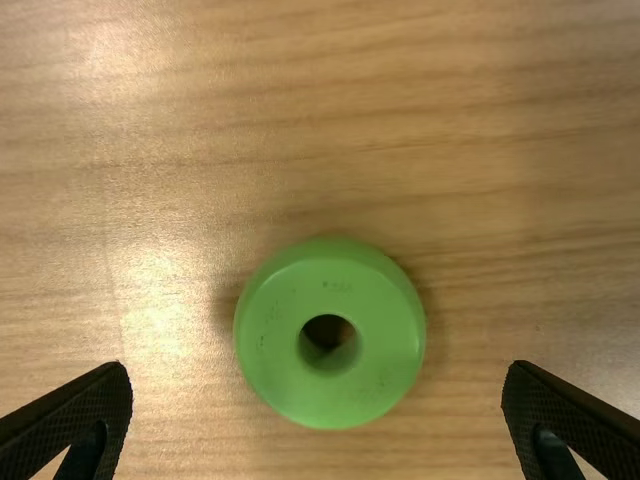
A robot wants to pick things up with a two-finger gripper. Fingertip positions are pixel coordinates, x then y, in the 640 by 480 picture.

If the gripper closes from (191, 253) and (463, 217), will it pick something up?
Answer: No

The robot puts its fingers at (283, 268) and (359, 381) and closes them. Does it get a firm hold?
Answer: No

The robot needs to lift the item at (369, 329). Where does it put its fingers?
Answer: [[209, 308], [454, 335]]

